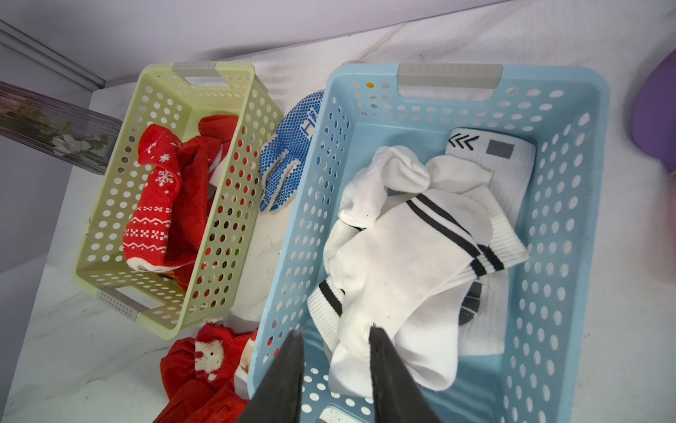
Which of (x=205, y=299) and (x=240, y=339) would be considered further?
(x=240, y=339)

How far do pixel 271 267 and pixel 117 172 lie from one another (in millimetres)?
255

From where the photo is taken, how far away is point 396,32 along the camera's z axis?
1.033 feet

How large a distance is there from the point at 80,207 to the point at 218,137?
36.5cm

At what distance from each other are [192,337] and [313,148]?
28.7 centimetres

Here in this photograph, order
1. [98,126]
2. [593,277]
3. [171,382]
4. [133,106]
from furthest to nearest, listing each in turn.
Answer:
[98,126] → [133,106] → [171,382] → [593,277]

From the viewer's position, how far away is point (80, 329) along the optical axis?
0.408 m

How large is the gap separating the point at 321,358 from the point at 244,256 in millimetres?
155

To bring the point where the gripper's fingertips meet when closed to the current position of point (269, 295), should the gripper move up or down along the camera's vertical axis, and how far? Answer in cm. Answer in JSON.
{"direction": "down", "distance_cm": 2.3}

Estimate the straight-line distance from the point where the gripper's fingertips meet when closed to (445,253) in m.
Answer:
0.125

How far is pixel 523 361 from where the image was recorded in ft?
0.599

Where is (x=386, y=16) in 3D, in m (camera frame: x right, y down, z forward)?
(0.074, -0.251, 0.336)

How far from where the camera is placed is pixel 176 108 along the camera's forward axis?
1.281ft

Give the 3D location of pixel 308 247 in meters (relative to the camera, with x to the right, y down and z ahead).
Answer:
(-0.026, 0.040, 0.250)

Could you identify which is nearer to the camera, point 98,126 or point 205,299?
point 205,299

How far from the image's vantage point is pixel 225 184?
0.270 meters

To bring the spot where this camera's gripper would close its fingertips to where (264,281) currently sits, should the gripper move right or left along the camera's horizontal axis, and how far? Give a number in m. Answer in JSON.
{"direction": "left", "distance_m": 0.091}

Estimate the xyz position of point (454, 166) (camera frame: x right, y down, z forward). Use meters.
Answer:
(0.124, -0.038, 0.242)

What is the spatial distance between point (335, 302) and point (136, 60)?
0.601 meters

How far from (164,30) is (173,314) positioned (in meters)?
0.432

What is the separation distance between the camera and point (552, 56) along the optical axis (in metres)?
0.250

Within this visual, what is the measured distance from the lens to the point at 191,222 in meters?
0.284

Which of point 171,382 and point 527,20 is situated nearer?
point 527,20

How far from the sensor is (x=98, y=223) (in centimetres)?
32.5

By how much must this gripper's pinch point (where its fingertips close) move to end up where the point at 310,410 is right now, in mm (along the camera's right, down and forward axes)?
(-20, 107, 101)

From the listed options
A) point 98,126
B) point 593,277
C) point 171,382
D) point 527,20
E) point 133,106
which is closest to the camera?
point 593,277

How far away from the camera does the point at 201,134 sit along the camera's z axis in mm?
379
